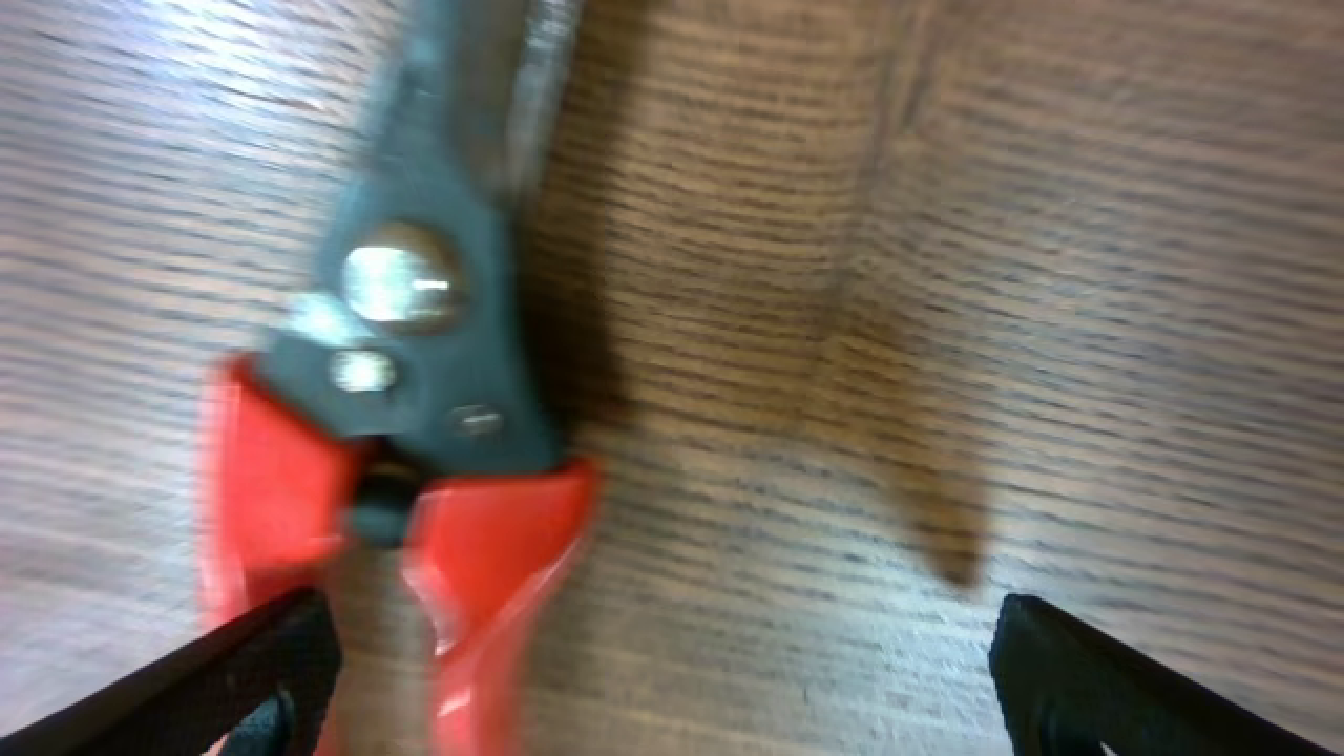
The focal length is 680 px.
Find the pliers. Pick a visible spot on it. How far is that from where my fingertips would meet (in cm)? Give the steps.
Where the fingertips would meet: at (664, 626), depth: about 9.5 cm
Pliers: at (385, 444), depth: about 8.6 cm
Forward = object depth - fingertip depth = 8.6 - 9.5 = -0.9 cm
Right of the fingertips: about -3.5 cm
Down from the fingertips: about -2.6 cm
Distance = sqrt(forward^2 + right^2 + down^2) = sqrt((-0.9)^2 + (-3.5)^2 + (-2.6)^2) = 4.5 cm
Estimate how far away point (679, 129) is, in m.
0.084
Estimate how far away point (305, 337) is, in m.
0.081
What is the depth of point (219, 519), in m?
0.085
